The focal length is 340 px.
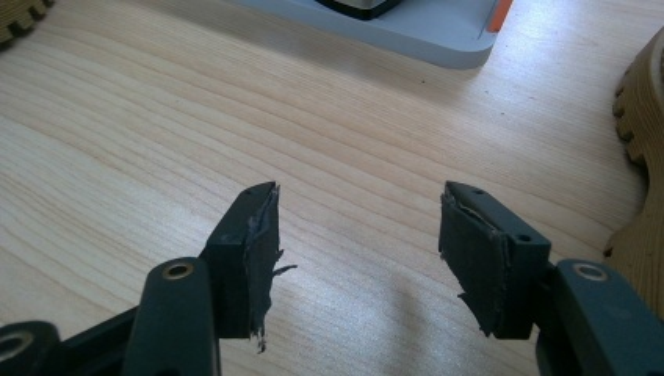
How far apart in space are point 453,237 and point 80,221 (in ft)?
0.477

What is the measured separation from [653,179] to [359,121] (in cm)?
12.8

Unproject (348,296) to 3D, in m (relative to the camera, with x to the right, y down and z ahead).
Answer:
(0.006, 0.041, 0.126)

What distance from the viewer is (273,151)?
16.5cm

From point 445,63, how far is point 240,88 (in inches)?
4.80

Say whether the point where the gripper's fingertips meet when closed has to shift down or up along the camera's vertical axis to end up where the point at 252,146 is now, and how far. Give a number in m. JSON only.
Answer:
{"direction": "up", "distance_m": 0.026}

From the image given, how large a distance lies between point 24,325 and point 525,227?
0.304 feet

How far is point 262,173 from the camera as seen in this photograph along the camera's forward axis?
15.7 centimetres

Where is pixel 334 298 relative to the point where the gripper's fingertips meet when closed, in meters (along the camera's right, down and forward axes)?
(-0.008, 0.034, 0.013)

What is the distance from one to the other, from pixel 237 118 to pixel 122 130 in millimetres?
57

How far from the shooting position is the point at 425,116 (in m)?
0.181

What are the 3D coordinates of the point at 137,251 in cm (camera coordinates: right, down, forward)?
(-7.7, 2.5, 13.4)

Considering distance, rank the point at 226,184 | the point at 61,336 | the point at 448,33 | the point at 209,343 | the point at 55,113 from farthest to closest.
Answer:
the point at 448,33 > the point at 55,113 > the point at 226,184 > the point at 61,336 > the point at 209,343

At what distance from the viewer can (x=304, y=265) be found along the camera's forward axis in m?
0.132

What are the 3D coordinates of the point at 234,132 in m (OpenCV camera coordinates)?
(-0.049, -0.028, 0.171)

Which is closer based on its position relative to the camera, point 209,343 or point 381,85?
point 209,343

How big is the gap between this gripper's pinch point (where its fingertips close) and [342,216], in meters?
0.033

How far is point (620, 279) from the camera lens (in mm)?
62

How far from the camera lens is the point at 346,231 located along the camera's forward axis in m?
0.141

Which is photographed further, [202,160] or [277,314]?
[202,160]

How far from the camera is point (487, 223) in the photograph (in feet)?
0.251

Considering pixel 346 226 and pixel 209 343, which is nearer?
pixel 209 343

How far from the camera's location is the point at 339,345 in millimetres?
116

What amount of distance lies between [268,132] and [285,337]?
0.098 m

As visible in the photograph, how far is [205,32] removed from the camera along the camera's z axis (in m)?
0.221

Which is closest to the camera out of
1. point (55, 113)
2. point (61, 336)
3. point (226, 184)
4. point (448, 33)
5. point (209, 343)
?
point (209, 343)

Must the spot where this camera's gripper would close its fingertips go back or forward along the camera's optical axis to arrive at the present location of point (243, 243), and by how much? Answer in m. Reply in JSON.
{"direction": "back", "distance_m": 0.045}
